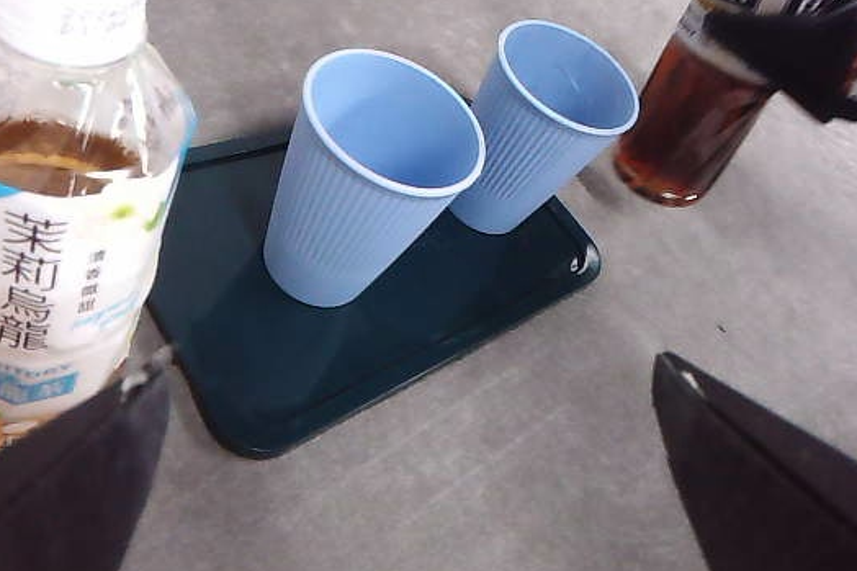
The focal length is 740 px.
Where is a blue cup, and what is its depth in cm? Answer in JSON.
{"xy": [388, 143], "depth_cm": 36.6}
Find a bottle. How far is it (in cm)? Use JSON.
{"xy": [46, 121], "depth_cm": 15.9}
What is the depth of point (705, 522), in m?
0.104
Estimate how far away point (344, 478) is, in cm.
32.6
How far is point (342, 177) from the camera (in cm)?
29.3
